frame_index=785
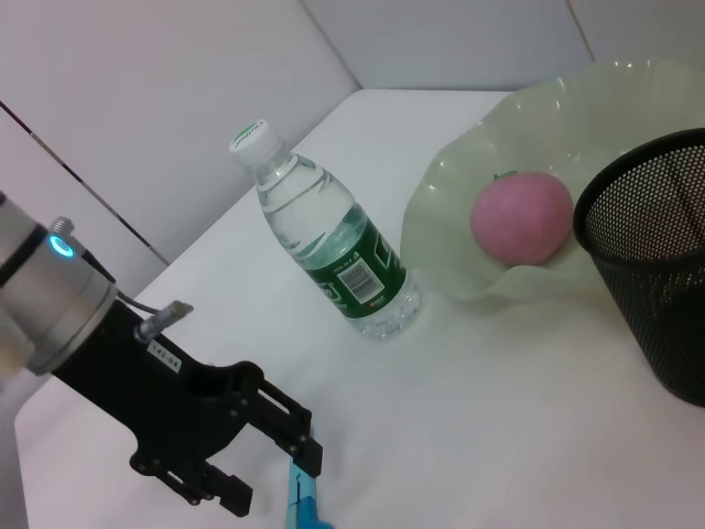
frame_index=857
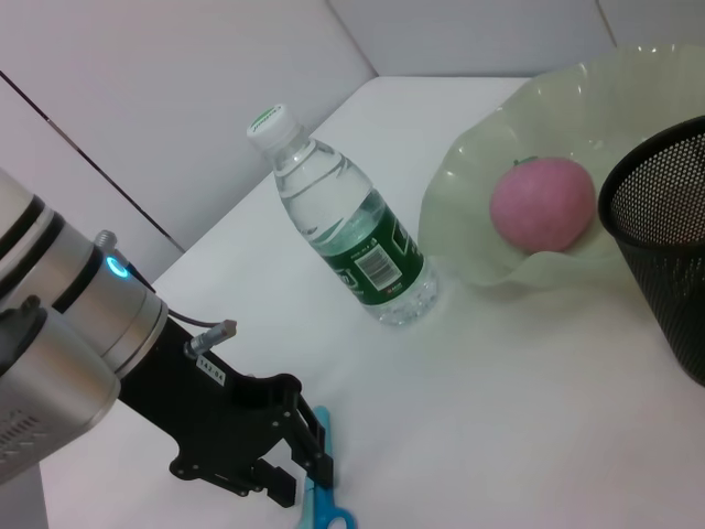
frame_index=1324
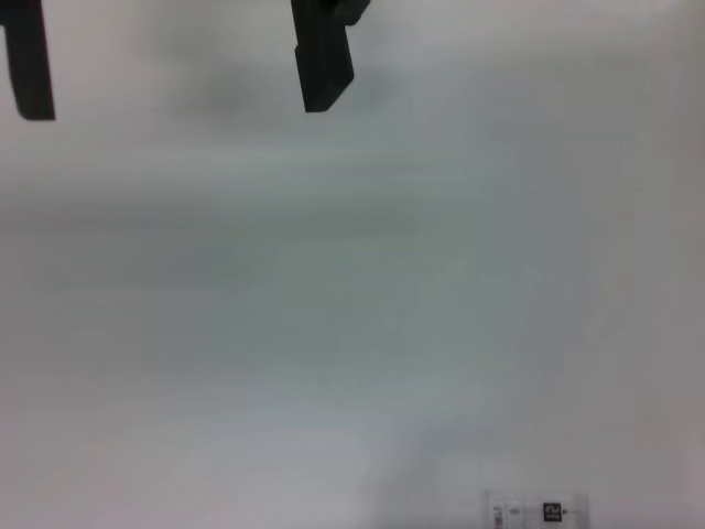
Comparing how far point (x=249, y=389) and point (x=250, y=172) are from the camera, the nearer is point (x=249, y=389).
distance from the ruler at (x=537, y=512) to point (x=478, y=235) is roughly 9.6 centimetres
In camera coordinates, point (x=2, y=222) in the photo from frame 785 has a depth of 31.9 centimetres.
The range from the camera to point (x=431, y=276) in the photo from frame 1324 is 23.8 centimetres.
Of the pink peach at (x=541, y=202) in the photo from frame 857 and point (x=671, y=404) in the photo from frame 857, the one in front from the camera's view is point (x=671, y=404) in the photo from frame 857.
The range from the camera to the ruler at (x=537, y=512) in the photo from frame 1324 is 20.6 centimetres.
